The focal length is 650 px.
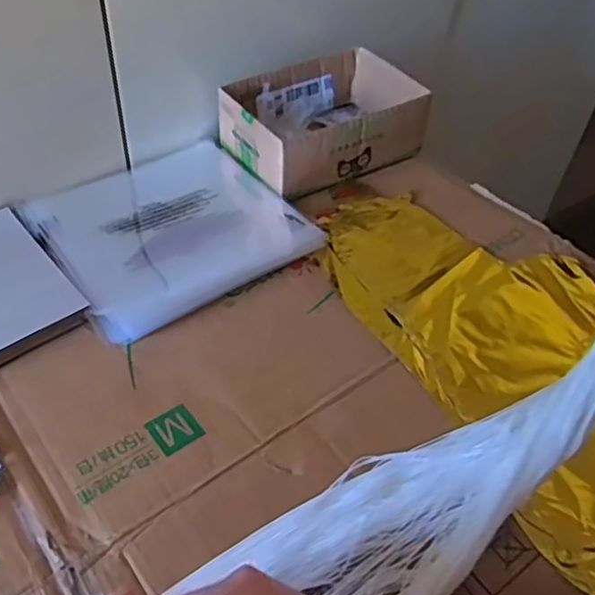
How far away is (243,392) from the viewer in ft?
1.621

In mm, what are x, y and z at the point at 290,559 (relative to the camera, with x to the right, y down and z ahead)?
(-5, 161, 394)

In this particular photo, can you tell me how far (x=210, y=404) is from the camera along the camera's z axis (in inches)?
19.09

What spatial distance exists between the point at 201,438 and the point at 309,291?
0.170 meters

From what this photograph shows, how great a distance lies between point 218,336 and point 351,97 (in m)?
0.382

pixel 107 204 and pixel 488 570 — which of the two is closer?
pixel 488 570

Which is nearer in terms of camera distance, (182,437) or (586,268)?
(182,437)

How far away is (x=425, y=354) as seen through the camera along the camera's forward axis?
525 millimetres

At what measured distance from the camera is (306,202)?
66.0cm

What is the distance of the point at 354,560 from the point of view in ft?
1.336

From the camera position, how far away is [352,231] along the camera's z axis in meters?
0.627

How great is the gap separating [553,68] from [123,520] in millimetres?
1366

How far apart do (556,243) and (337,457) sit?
0.325 m

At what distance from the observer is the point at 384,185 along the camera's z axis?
2.239ft

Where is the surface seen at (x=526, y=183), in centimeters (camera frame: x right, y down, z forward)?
(56.6, -28.2, 167.5)

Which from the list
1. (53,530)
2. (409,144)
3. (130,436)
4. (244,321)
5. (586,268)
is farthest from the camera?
(409,144)

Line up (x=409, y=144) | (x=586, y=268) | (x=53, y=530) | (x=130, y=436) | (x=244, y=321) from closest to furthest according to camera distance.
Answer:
1. (x=53, y=530)
2. (x=130, y=436)
3. (x=244, y=321)
4. (x=586, y=268)
5. (x=409, y=144)

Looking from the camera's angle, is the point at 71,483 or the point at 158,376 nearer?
the point at 71,483

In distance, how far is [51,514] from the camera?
414 mm

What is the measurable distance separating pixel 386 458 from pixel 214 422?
0.126 metres

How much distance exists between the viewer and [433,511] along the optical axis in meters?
0.433

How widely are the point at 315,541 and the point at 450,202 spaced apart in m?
0.392

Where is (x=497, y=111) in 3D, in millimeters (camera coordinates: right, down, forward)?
(470, -439, 1600)
